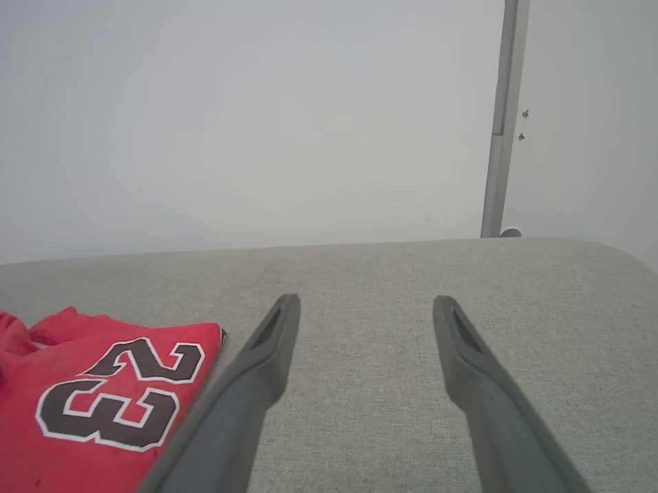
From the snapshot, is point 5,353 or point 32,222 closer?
point 5,353

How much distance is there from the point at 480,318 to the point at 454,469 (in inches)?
5.24

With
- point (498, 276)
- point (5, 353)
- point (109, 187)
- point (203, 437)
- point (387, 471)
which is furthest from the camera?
point (109, 187)

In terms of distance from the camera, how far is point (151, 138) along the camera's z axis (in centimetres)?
59.8

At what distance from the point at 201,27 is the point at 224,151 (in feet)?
0.606

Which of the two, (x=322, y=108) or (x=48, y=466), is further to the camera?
(x=322, y=108)

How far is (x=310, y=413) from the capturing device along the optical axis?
234 mm

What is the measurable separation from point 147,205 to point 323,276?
45.1 centimetres

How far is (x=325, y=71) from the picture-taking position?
0.520m

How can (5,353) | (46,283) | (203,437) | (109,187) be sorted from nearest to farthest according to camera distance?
(203,437) < (5,353) < (46,283) < (109,187)

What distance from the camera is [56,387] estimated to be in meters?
0.224

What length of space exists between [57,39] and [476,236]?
0.763 metres

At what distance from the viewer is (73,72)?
55.2 centimetres

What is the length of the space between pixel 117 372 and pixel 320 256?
0.232 metres

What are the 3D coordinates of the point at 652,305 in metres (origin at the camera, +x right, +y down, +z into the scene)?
(0.301, 0.056, 0.281)

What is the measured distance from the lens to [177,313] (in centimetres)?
34.8

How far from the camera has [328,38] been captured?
49.8 cm

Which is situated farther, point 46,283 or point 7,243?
point 7,243

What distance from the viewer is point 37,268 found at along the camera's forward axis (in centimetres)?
53.1

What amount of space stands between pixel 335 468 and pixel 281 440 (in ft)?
0.132

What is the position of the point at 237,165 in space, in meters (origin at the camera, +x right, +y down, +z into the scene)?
(-0.159, -0.142, 0.607)

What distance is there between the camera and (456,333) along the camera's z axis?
3.35 inches

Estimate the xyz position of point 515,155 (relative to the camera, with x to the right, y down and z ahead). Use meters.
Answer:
(0.334, -0.165, 0.575)
